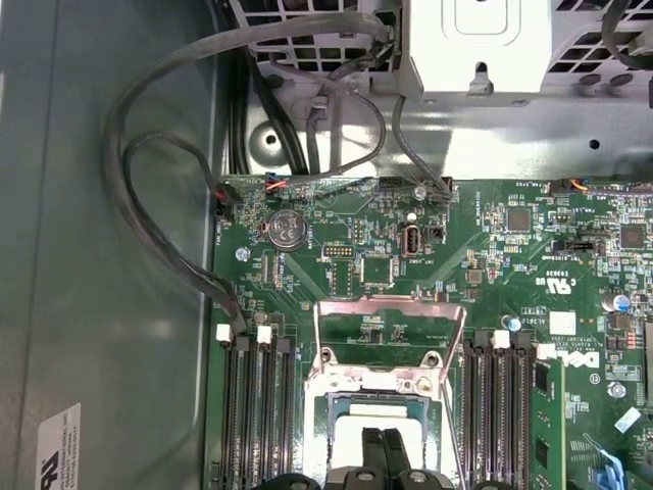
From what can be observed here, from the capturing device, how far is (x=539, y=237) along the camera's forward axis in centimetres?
21.6

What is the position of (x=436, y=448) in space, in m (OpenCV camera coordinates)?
(0.057, 0.103, 0.210)

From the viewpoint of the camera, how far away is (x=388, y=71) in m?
0.22

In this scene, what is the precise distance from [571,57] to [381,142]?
10.9cm

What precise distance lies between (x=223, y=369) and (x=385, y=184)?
0.13m

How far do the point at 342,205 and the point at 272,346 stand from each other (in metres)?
0.08

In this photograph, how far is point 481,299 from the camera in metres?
0.21

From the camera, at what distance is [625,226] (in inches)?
8.51

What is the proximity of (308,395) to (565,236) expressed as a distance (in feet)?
0.53

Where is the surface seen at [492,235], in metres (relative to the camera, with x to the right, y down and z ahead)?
(0.088, -0.008, 0.216)

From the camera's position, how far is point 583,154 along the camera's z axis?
0.717 feet

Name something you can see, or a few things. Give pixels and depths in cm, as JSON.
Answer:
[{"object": "cpu cover", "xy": [383, 331], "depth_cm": 21.2}]

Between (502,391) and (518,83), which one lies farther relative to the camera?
(502,391)

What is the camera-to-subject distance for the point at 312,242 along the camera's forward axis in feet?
0.70

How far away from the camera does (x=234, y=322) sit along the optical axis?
19.8 cm

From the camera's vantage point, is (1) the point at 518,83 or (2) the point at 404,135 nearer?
(1) the point at 518,83

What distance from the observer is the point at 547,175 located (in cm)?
21.8
